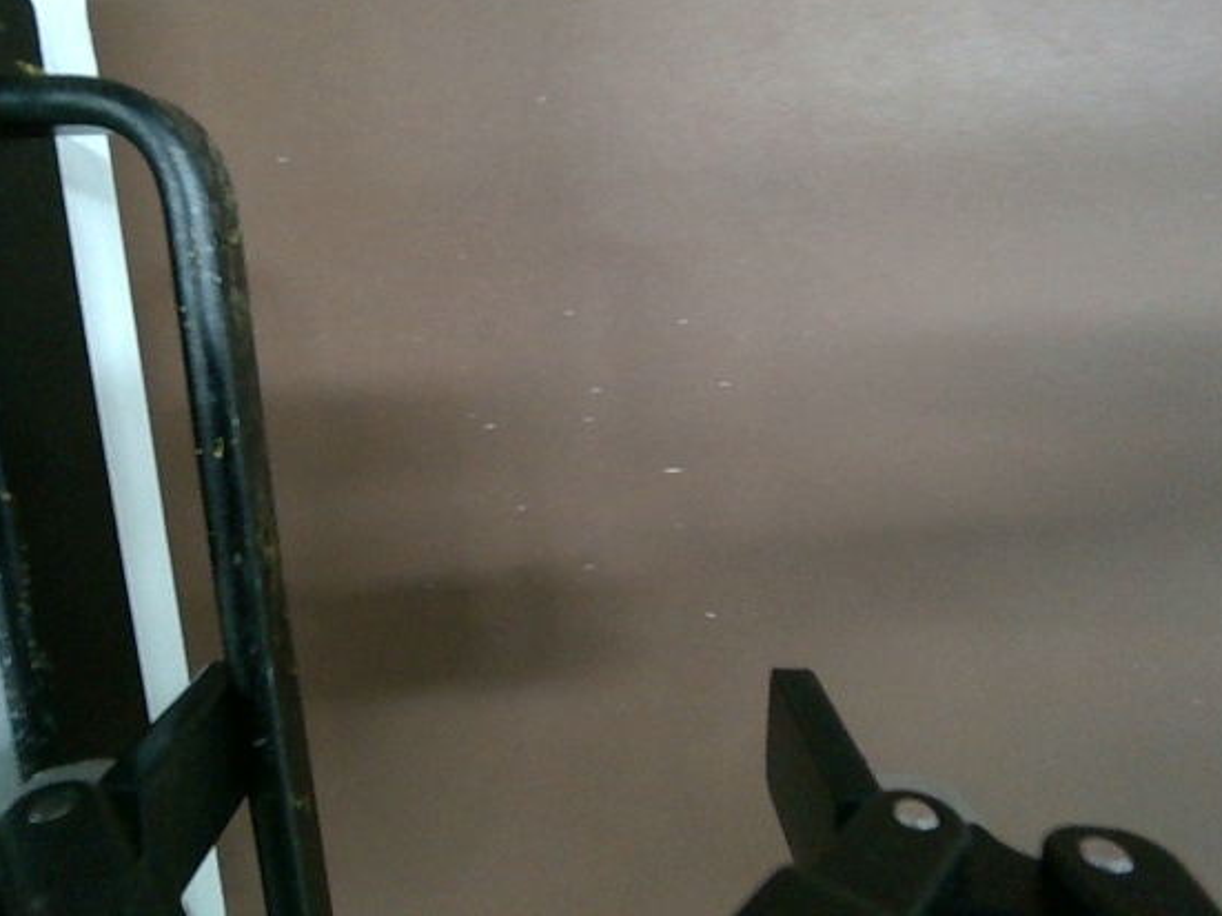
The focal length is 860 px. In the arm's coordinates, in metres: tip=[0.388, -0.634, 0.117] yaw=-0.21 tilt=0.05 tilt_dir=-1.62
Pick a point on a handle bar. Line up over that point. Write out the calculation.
Handle bar: pixel (218, 406)
Going straight down, the gripper lands at: (536, 526)
Error right in the picture: about -0.041 m
Error up in the picture: about 0.065 m
Picture right, in the arm's axes = (cos(yaw), sin(yaw)) = (cos(-0.21), sin(-0.21)) = (0.978, -0.208)
Picture up, in the arm's axes = (-sin(yaw), cos(yaw)) = (0.208, 0.978)
Move = error right * picture right + error up * picture up = -0.041 * (0.978, -0.208) + 0.065 * (0.208, 0.978) = (-0.027, 0.072) m
Target = tip + move = (0.388, -0.634) + (-0.027, 0.072) = (0.361, -0.562) m
Length of the move = sqrt((-0.027)^2 + 0.072^2) = 0.077 m
Lined up before moving (within 0.02 m)? 0.077 >= 0.02, so no
